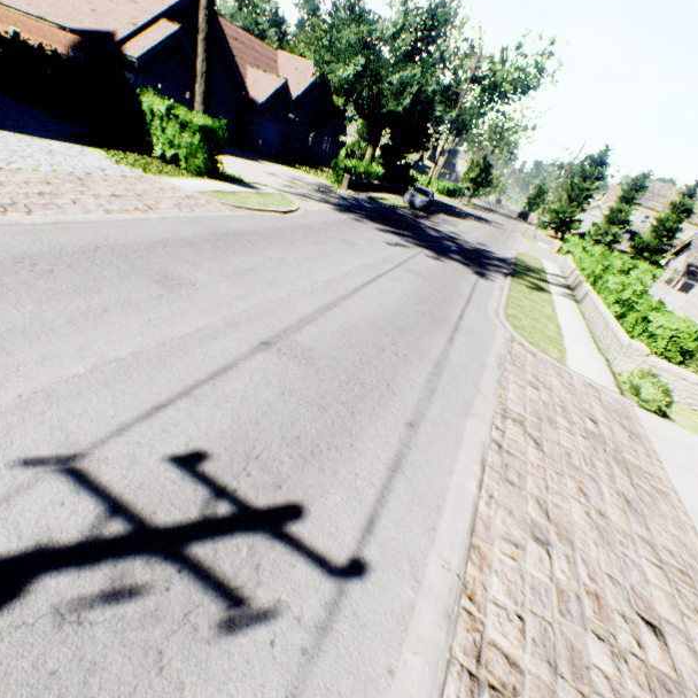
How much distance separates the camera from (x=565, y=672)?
3.16 meters

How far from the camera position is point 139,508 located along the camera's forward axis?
3.21 metres

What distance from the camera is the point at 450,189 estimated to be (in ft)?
190

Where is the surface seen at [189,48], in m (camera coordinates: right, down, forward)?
(-8.80, -16.58, 20.21)

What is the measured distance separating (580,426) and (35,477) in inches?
319

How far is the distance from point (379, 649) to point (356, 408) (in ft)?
9.60

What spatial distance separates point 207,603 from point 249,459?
1425mm

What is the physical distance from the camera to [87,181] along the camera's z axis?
10067mm

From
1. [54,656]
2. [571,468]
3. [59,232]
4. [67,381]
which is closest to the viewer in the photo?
[54,656]

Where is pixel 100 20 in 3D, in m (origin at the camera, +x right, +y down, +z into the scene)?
(-12.97, -17.14, 19.01)

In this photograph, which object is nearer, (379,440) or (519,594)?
(519,594)

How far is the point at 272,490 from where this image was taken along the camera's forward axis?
3.77m

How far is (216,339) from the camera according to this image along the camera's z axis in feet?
18.9

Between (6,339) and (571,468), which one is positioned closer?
(6,339)

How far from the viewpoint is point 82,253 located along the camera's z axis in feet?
21.9

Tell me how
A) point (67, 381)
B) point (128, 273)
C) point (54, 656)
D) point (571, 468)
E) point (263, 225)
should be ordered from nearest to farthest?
point (54, 656) → point (67, 381) → point (571, 468) → point (128, 273) → point (263, 225)

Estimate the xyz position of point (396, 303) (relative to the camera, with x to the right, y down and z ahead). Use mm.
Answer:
(1247, -1195, 9701)

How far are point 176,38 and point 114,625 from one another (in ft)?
85.1

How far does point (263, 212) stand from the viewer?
1338 centimetres

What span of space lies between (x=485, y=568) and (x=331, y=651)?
72.7 inches

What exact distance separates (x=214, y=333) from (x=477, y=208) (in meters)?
63.0

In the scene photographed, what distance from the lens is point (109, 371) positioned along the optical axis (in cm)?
446
